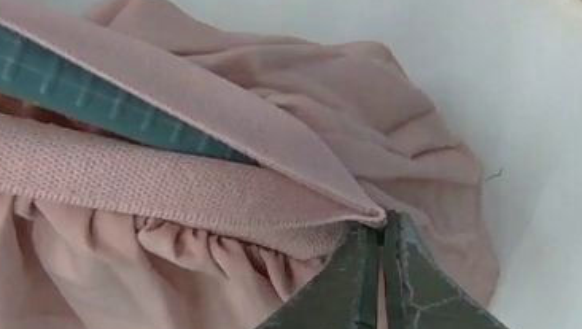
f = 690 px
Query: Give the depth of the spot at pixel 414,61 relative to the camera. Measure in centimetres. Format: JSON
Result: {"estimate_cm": 40.6}
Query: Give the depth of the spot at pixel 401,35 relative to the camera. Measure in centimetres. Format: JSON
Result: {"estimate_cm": 41.1}
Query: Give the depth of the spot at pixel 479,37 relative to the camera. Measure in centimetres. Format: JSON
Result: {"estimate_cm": 40.2}
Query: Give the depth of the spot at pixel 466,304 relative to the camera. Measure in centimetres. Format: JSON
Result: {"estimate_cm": 9.1}
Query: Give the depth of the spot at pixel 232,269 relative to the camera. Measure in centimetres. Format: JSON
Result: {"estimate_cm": 16.6}
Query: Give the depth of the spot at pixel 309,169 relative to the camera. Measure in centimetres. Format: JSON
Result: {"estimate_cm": 15.2}
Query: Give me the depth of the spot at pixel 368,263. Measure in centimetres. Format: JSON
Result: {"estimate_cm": 11.0}
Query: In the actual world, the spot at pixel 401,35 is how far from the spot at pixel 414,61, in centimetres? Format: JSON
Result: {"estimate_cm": 1.8}
